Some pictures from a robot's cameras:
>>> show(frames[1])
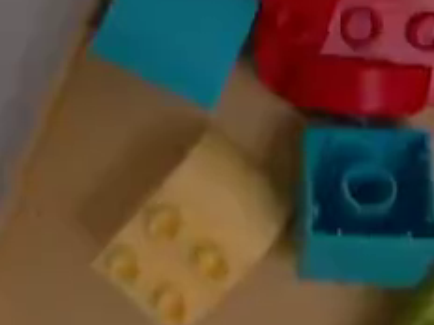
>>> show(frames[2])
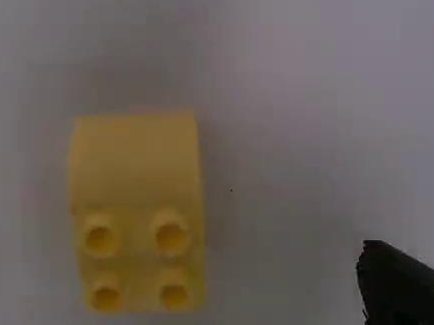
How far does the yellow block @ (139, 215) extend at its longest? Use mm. Roughly 48 millimetres
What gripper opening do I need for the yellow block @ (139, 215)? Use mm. Roughly 31 millimetres
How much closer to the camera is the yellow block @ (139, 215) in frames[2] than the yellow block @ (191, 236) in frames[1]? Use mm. 104 millimetres
